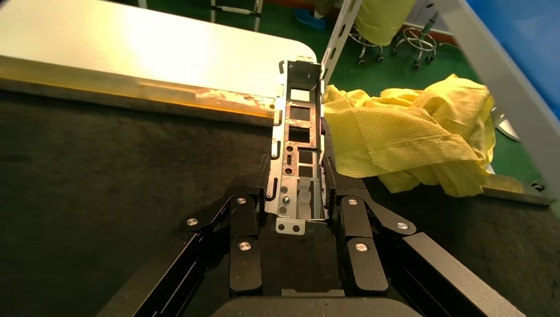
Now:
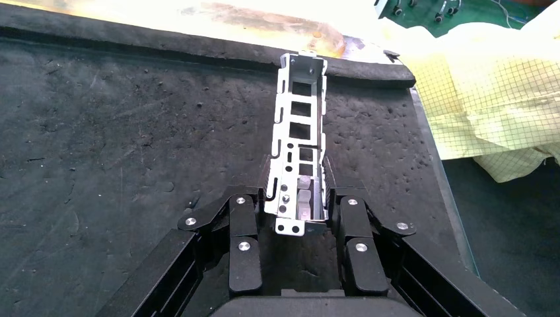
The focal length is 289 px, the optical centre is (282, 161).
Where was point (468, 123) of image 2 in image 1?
[369, 155]
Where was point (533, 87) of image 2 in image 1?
[403, 135]
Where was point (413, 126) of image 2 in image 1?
hidden
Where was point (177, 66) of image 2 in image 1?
[198, 124]
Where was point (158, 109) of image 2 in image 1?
[189, 145]
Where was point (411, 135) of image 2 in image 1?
hidden
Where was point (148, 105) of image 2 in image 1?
[184, 144]
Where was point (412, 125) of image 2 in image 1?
hidden
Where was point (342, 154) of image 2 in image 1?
hidden
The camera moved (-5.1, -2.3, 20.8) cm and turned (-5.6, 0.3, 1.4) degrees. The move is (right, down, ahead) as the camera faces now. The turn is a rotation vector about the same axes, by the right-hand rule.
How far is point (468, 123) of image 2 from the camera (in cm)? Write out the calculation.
Match in image 1: (369, 155)
Lens distortion: small
Corrected for the turn = (369, 155) rotated by (5.6, -0.3, -1.4) degrees = (367, 125)
Parallax in x = 367 - 468 = -101 px
Pixels from centre = 367 - 282 = 85 px
Depth = (focal length · move right - pixels from centre · move ahead) / parallax = (289 · (-5.1) - 85 · 20.8) / (-101) = (-1473.9 - 1768) / (-101) = -3241.9 / (-101) = 32.1 cm
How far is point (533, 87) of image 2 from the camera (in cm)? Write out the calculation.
Match in image 1: (403, 135)
Lens distortion: small
Corrected for the turn = (403, 135) rotated by (5.6, -0.3, -1.4) degrees = (402, 103)
Parallax in x = 402 - 533 = -131 px
Pixels from centre = 402 - 282 = 120 px
Depth = (focal length · move right - pixels from centre · move ahead) / parallax = (289 · (-5.1) - 120 · 20.8) / (-131) = (-1473.9 - 2496) / (-131) = -3969.9 / (-131) = 30.3 cm
